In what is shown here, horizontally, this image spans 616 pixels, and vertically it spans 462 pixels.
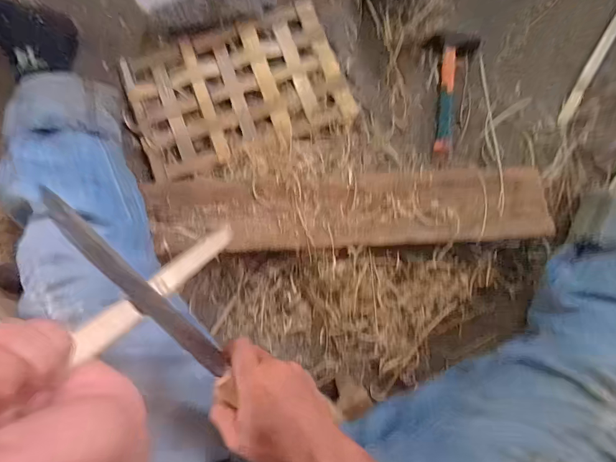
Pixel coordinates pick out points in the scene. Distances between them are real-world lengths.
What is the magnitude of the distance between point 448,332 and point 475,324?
4.3cm

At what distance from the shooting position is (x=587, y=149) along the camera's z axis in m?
0.588

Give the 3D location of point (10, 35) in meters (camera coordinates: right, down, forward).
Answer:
(-0.434, -0.286, 0.506)

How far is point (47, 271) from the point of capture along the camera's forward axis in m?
0.357

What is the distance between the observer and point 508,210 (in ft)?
1.715

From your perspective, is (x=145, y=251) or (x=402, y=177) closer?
(x=145, y=251)

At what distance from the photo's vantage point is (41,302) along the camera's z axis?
0.354 meters

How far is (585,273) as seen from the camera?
0.485 metres

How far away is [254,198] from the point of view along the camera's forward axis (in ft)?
1.719

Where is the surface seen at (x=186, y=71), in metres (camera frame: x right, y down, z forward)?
(-0.204, -0.269, 0.583)

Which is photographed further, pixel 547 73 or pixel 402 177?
pixel 547 73

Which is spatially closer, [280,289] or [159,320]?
[159,320]

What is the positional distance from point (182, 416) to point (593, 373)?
0.433 meters

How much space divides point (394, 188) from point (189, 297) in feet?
1.194

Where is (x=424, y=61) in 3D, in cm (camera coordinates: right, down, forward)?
(20.2, -29.4, 60.0)

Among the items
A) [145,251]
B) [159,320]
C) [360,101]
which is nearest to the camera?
[159,320]

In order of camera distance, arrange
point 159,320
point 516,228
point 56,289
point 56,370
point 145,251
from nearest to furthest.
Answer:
point 56,370, point 159,320, point 56,289, point 145,251, point 516,228

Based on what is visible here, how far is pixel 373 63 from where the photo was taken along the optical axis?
59.4 cm

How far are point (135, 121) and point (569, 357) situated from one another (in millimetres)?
694

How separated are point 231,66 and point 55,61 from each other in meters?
0.266

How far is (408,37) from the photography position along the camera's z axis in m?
0.593

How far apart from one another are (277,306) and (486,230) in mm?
335

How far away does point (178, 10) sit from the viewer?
1.835 feet
